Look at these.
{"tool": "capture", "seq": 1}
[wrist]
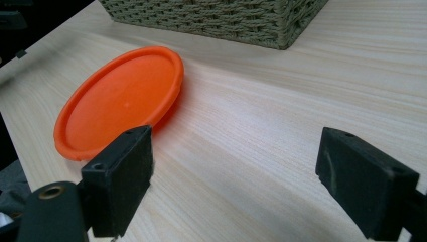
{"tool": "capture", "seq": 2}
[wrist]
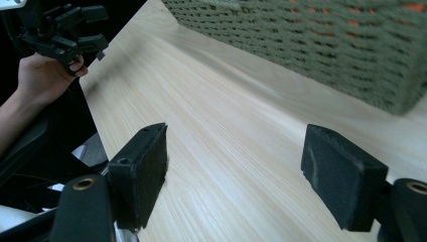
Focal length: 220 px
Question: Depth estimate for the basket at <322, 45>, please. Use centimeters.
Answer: 16.7 centimetres

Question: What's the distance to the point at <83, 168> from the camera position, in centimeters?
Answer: 55.8 centimetres

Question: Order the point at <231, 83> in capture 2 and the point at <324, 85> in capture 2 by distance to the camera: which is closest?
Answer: The point at <324, 85> in capture 2

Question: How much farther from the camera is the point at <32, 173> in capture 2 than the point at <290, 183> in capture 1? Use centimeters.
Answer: 34.4 centimetres

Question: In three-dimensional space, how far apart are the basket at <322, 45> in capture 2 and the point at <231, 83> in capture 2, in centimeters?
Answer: 12.5 centimetres

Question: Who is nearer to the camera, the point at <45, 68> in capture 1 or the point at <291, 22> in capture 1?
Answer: The point at <291, 22> in capture 1

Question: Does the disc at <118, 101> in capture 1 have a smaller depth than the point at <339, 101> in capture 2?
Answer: No

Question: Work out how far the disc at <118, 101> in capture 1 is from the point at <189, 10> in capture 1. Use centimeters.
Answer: 13.5 centimetres

